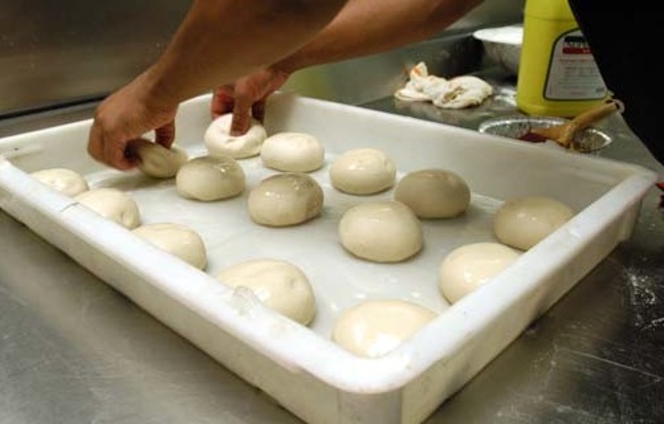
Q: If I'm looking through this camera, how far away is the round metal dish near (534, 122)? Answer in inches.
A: Its depth is about 60.3 inches.
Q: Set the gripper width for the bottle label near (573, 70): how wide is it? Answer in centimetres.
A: 10.7 centimetres
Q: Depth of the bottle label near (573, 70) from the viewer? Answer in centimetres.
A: It's about 152.2 centimetres away.
